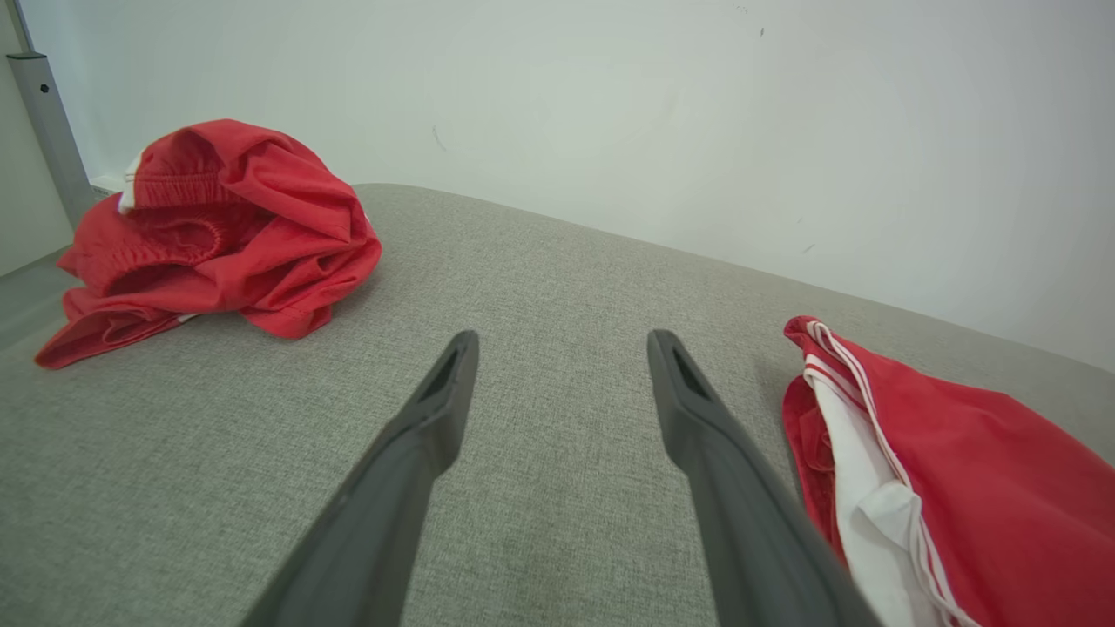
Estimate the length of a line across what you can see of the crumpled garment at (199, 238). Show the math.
Actual span ≈ 9.0 cm
Edge pixels: (185, 127), (209, 312)
Span in pixels = √((209 − 185)² + (312 − 127)²) = 187 px
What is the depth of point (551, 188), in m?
0.60
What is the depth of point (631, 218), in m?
0.61
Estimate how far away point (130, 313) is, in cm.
21.4
